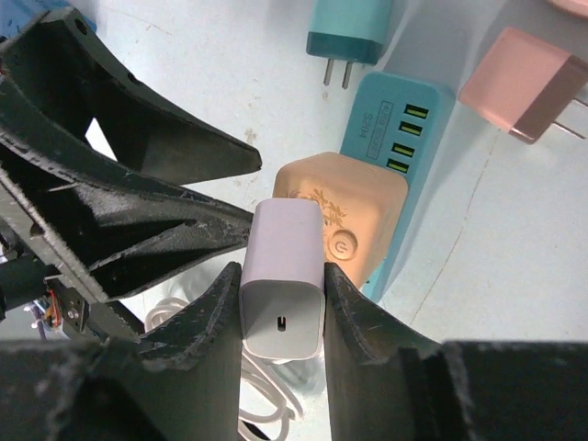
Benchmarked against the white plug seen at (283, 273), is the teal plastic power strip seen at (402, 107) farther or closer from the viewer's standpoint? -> farther
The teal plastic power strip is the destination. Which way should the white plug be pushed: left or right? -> right
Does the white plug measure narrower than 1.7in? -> yes
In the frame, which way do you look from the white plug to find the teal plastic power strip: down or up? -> up
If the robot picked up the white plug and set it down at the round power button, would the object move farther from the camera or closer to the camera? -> farther
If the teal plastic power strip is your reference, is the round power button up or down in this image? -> down
